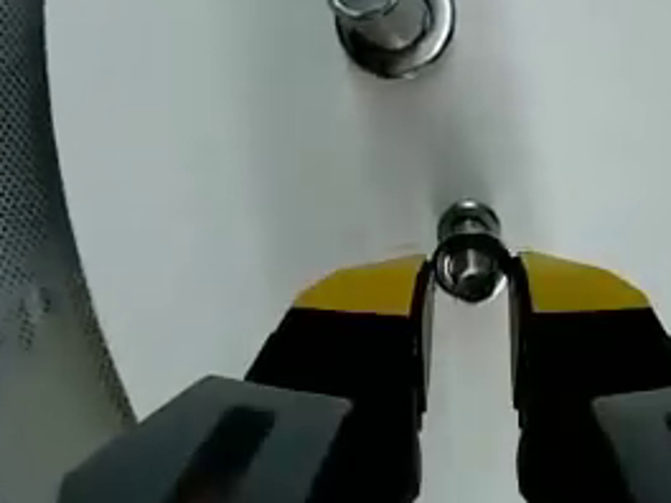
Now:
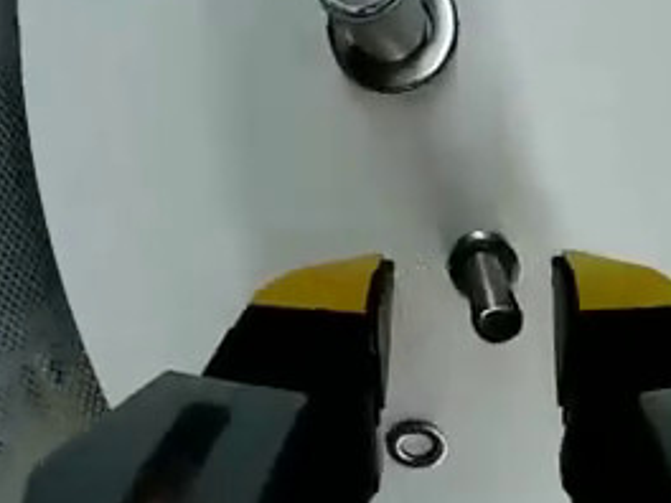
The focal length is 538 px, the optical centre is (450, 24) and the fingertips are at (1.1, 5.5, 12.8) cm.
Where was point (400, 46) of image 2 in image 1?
[401, 36]
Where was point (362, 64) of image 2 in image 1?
[365, 50]
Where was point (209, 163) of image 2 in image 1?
[220, 133]
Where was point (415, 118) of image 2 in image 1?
[413, 101]
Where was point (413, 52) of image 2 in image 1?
[413, 40]
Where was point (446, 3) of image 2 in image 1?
out of view
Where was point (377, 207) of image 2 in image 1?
[374, 185]
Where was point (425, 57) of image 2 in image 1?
[424, 45]
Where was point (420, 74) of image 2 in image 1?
[419, 61]
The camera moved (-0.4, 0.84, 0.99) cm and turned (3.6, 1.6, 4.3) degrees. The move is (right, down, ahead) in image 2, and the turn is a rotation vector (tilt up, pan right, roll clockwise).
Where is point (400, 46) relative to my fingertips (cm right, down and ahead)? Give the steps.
In image 1: (401, 36)
Lens distortion: small
With the camera's turn undone = (401, 36) rotated by (-3.6, -1.6, -4.3) degrees = (388, 74)
Parallax in y = 74 - 46 = 28 px
Pixels from centre = 74 - 24 = 50 px
Depth = (focal length * move down - pixels from centre * move ahead) / parallax = (538 * 0.84 - 50 * 0.99) / 28 = (451.92 - 49.5) / 28 = 402.42 / 28 = 14.4 cm
Right of the camera = (x - centre x) * depth / focal length = (400 - 450) * 14.4 / 538 = -1.3 cm
Down from the camera = (y - centre y) * depth / focal length = (46 - 24) * 14.4 / 538 = 0.6 cm
From the fingertips = (right, down, depth) - fingertips = (-1.3, 0.6, 14.4) - (1.1, 5.5, 12.8) = (-2.4, -4.9, 1.6) cm
If I closed now, would that point be between the fingertips? no
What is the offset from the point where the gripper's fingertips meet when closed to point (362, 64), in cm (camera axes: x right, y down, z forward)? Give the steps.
In image 1: (365, 50)
Lens distortion: small
With the camera's turn undone = (365, 50) rotated by (-3.6, -1.6, -4.3) degrees = (353, 91)
Parallax in y = 91 - 64 = 27 px
Pixels from centre = 91 - 24 = 67 px
Depth = (focal length * move down - pixels from centre * move ahead) / parallax = (538 * 0.84 - 67 * 0.99) / 27 = (451.92 - 66.33) / 27 = 385.59 / 27 = 14.3 cm
Right of the camera = (x - centre x) * depth / focal length = (362 - 450) * 14.3 / 538 = -2.3 cm
Down from the camera = (y - centre y) * depth / focal length = (64 - 24) * 14.3 / 538 = 1.1 cm
From the fingertips = (right, down, depth) - fingertips = (-2.3, 1.1, 14.3) - (1.1, 5.5, 12.8) = (-3.4, -4.4, 1.5) cm
If I closed now, would that point be between the fingertips? no
